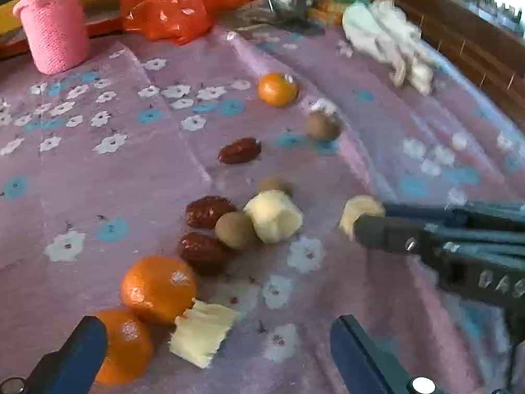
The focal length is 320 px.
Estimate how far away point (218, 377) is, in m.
0.14
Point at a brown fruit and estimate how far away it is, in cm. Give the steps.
Pixel: (240, 151)
Opposite edges: (217, 158), (261, 145)
Apparent size = √((261 - 217)² + (158 - 145)²) = 46 px
Physical size ≈ 3.3 cm
Distance from the camera = focal length × physical size / apparent size = 320 × 3.3 / 46 = 23.0 cm
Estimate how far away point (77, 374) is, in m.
0.08
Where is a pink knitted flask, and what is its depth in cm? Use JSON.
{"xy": [49, 7], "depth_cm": 26.2}
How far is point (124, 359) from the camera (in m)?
0.12
